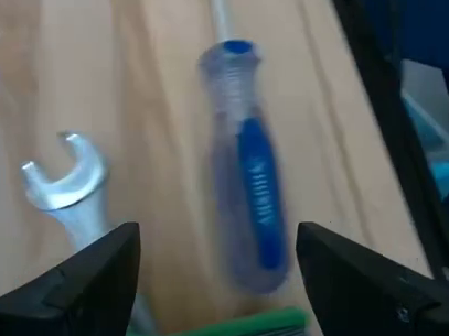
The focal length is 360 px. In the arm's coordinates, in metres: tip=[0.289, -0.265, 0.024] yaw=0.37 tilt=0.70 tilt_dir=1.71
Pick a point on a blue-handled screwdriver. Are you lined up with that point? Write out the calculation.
Blue-handled screwdriver: at (255, 206)
Spot straight below the gripper: (202, 251)
Gap right in the picture ≈ 0.015 m
Gap up in the picture ≈ 0.013 m
Picture right, in the arm's axes = (cos(yaw), sin(yaw)) = (cos(0.37), sin(0.37)) = (0.932, 0.362)
Picture up, in the arm's axes = (-sin(yaw), cos(yaw)) = (-0.362, 0.932)
Move = gap right * picture right + gap up * picture up = 0.015 * (0.932, 0.362) + 0.013 * (-0.362, 0.932) = (0.009, 0.018) m
New position = tip + move = (0.289, -0.265) + (0.009, 0.018) = (0.298, -0.247) m
Length of the move = sqrt(0.009^2 + 0.018^2) = 0.02012 m
Lined up (within 0.02 m)? 0.02012 >= 0.02, so no
